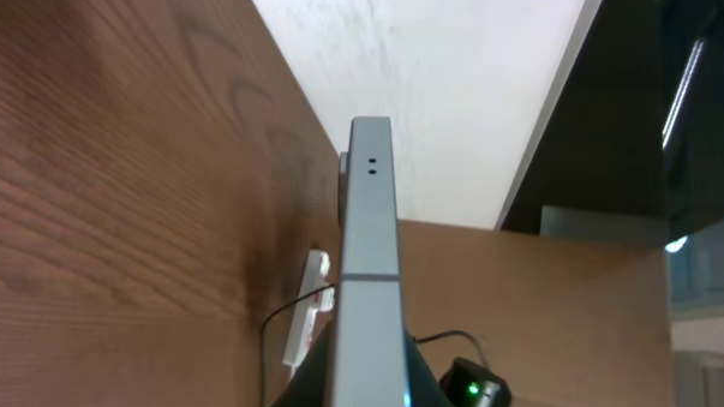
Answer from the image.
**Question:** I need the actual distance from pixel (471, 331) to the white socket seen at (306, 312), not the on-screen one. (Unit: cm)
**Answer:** 51.3 centimetres

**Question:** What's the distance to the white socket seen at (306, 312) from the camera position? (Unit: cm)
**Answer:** 69.5 centimetres

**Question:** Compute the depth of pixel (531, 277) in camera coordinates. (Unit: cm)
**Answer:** 101.4 centimetres

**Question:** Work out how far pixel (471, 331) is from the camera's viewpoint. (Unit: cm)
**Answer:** 100.9 centimetres

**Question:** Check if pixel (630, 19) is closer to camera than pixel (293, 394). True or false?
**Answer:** false

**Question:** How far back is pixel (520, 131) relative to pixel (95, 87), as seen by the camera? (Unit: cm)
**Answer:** 32.8 centimetres

